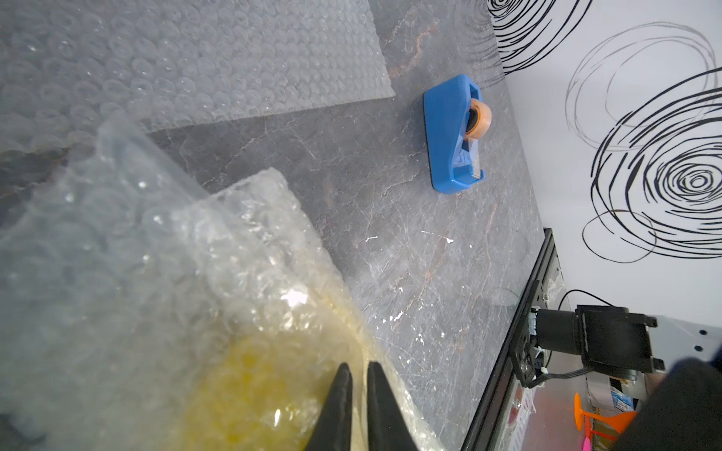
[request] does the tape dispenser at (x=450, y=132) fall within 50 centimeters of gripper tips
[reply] Yes
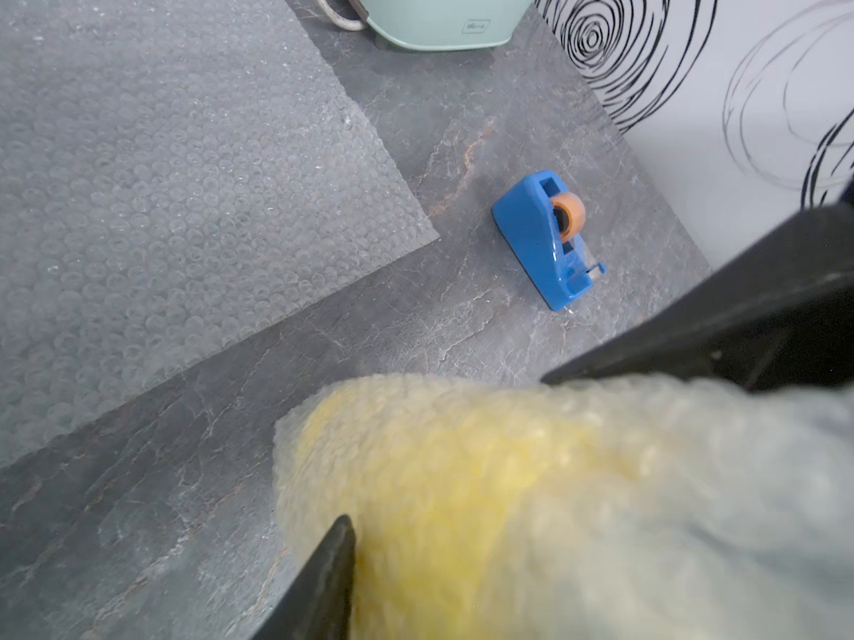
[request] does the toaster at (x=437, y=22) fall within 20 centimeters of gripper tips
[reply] No
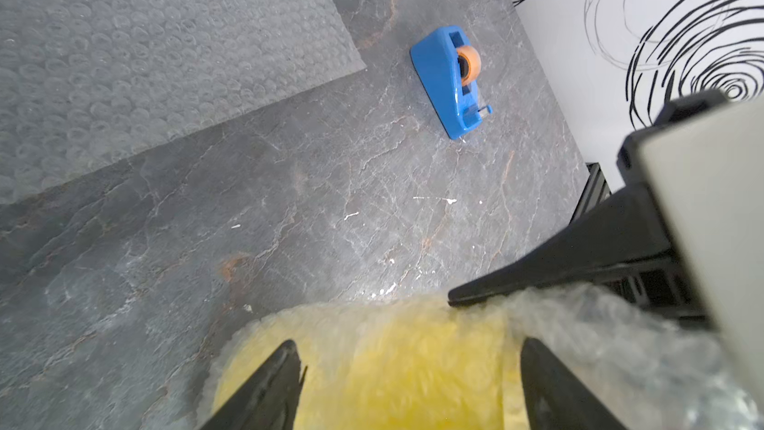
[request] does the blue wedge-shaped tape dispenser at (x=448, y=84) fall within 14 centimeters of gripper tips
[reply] No
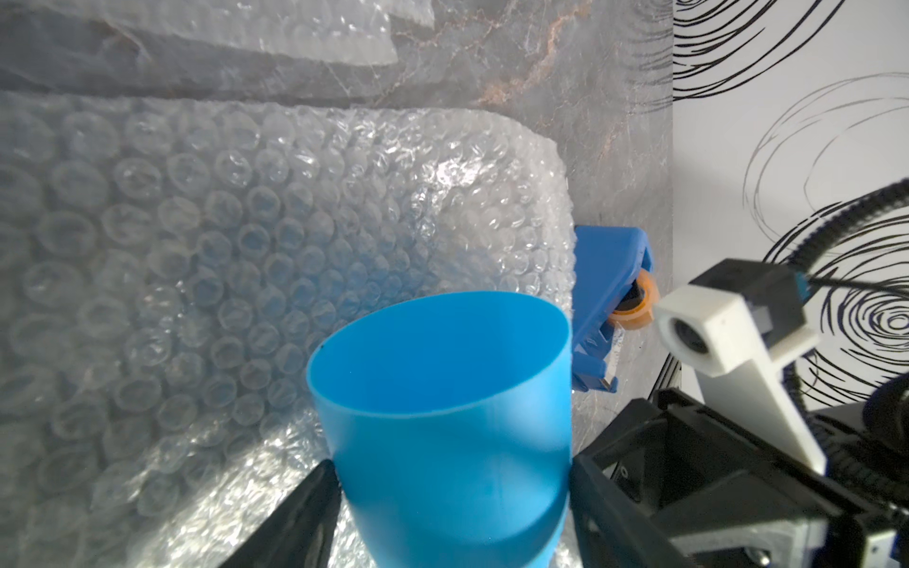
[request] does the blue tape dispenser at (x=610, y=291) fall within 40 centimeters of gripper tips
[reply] Yes
